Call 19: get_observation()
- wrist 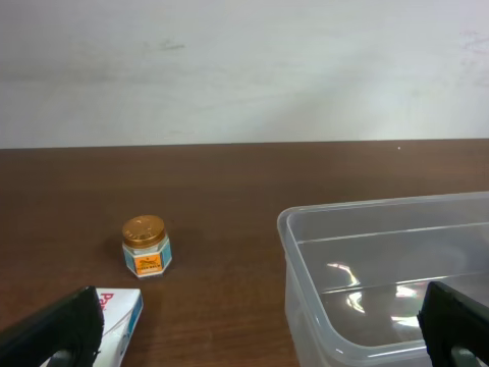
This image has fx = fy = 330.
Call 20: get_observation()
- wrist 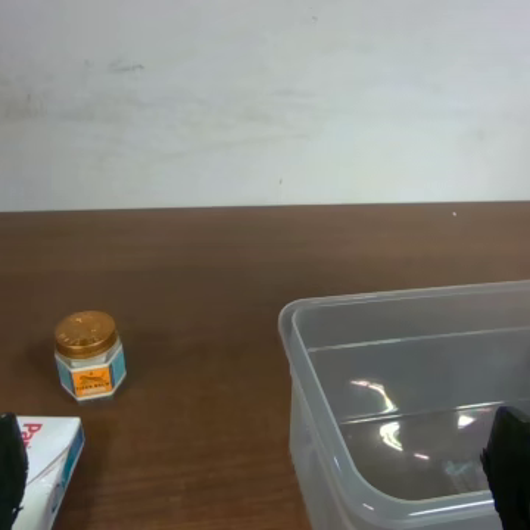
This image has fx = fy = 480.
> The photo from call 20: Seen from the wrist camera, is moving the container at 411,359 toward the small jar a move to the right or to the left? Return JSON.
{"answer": "left"}
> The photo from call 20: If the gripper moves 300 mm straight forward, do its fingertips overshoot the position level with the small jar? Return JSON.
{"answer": true}
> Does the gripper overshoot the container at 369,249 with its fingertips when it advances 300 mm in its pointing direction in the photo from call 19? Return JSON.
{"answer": true}
